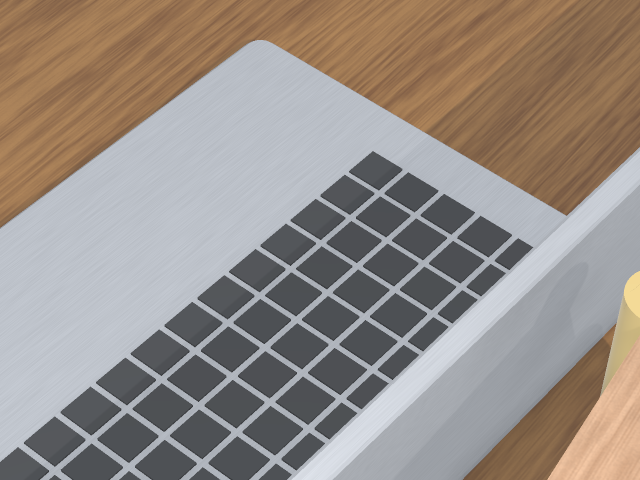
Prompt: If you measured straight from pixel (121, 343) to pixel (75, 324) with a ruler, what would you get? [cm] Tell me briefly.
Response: Pixel (75, 324) lies at a distance from pixel (121, 343) of about 2.1 centimeters.

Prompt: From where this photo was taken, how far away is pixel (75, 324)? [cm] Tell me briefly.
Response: Along the camera's viewing axis, pixel (75, 324) is 77.3 centimeters out.

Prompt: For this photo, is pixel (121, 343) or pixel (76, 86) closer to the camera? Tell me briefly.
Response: Of the two, pixel (121, 343) and pixel (76, 86), the one nearest the camera is pixel (121, 343).

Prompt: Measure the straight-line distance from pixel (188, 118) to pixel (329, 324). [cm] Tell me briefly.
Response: The distance from pixel (188, 118) to pixel (329, 324) is 13.0 centimeters.

